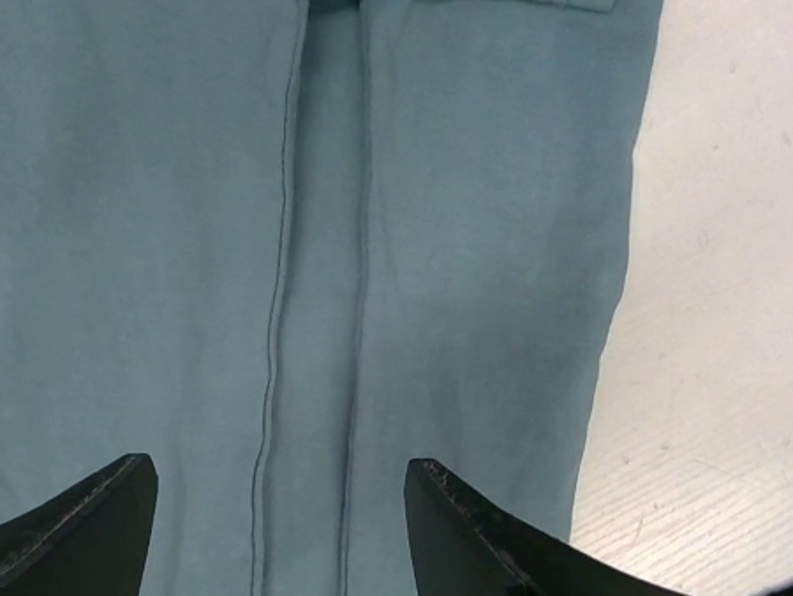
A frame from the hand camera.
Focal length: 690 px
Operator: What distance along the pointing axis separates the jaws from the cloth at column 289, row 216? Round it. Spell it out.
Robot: thirteen centimetres
